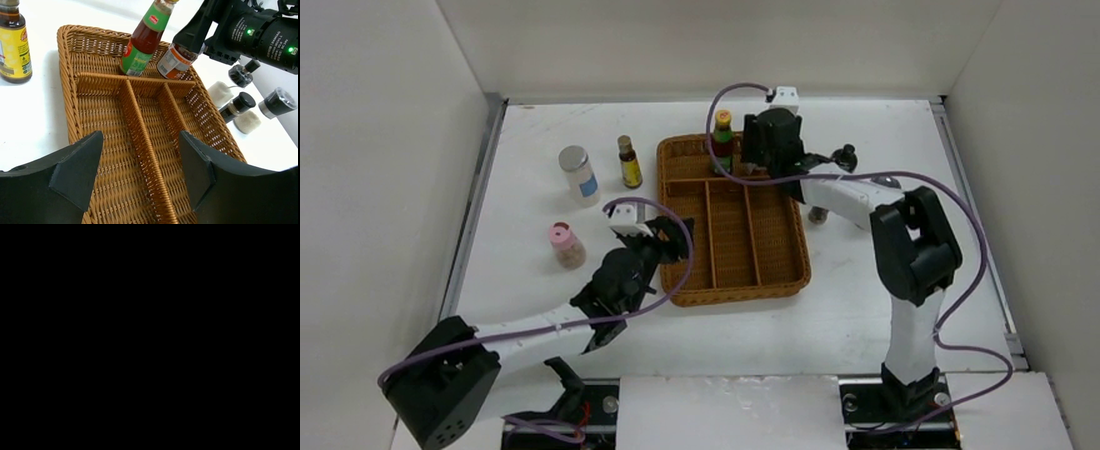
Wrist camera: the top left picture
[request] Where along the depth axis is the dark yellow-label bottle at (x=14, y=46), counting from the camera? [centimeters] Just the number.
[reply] 23.8
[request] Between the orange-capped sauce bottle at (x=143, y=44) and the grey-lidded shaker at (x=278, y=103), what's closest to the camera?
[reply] orange-capped sauce bottle
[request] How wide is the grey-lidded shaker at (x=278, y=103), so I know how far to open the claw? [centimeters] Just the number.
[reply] 7.0
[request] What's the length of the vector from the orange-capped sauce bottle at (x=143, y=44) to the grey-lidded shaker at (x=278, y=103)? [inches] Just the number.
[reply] 13.0
